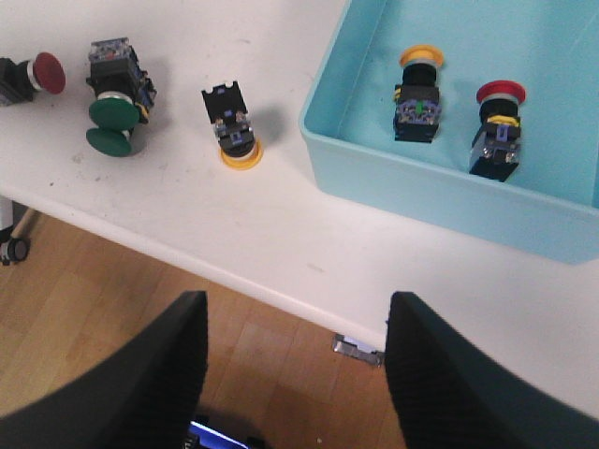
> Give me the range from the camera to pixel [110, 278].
113.8 centimeters
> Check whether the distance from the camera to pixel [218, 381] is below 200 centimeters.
yes
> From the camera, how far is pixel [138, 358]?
8.1 centimeters
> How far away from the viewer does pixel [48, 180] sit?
41.5 centimeters
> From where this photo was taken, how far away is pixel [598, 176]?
38.7 centimeters
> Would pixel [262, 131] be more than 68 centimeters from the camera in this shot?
no
